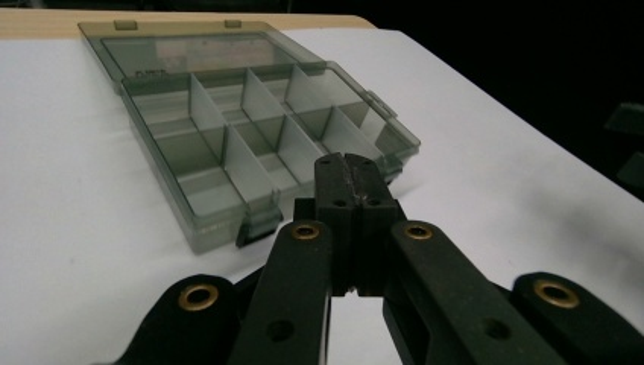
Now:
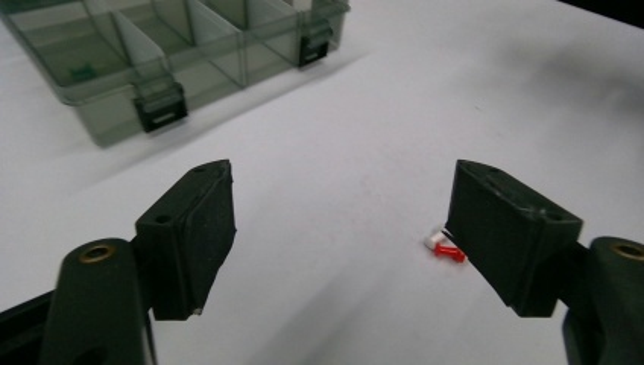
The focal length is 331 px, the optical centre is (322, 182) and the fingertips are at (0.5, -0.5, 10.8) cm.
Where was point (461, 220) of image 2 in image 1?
out of view
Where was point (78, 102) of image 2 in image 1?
[202, 229]
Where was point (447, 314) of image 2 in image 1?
out of view
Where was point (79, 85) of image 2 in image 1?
[207, 216]
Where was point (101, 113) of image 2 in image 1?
[211, 233]
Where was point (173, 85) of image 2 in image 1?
[277, 216]
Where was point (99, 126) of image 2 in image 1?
[203, 243]
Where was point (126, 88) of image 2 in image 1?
[240, 218]
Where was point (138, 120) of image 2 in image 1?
[235, 239]
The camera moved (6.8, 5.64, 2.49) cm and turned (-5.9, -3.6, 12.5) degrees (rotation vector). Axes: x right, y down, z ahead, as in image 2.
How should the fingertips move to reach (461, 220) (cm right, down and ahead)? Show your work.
Same point in image 1: out of view, so can't triangulate
Depth by eye ≈ 9.9 cm
Right of the camera = (x - centre x) · depth / focal length = (461 - 322) · 9.9 / 331 = 4.2 cm
Down from the camera = (y - centre y) · depth / focal length = (220 - 182) · 9.9 / 331 = 1.1 cm
Offset = (right, down, depth) - fingertips = (4.2, 1.1, 9.9) - (0.5, -0.5, 10.8) = (3.7, 1.6, -0.9) cm
Would closing now pinch that exact spot? maybe
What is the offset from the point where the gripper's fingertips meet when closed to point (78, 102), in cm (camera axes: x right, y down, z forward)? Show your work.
Same point in image 1: (202, 229)
Lens distortion: small
With the camera's turn undone = (202, 229) rotated by (5.9, 3.6, -12.5) degrees = (235, 216)
Shift in x = 235 - 78 = 157 px
Pixels from centre = 235 - 322 = -87 px
Depth = (focal length · move right - pixels from centre · move ahead) / shift = (331 · 6.8 - (-87) · 2.49) / 157 = (2250.8 - (-216.63)) / 157 = 2467.43 / 157 = 15.7 cm
Right of the camera = (x - centre x) · depth / focal length = (78 - 322) · 15.7 / 331 = -11.6 cm
Down from the camera = (y - centre y) · depth / focal length = (102 - 182) · 15.7 / 331 = -3.8 cm
Offset = (right, down, depth) - fingertips = (-11.6, -3.8, 15.7) - (0.5, -0.5, 10.8) = (-12.1, -3.3, 4.9) cm
Would closing now pinch that exact spot? no
